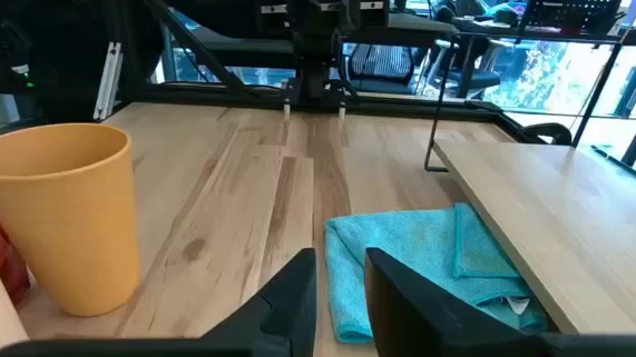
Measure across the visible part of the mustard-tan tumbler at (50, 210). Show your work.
Physical span ≈ 12.2 cm
Edge pixels: (45, 126), (57, 302)
Span in the image = √((57 - 45)² + (302 - 126)²) = 176 px
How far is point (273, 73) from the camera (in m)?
1.06
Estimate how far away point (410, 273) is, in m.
0.09
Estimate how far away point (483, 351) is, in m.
0.05
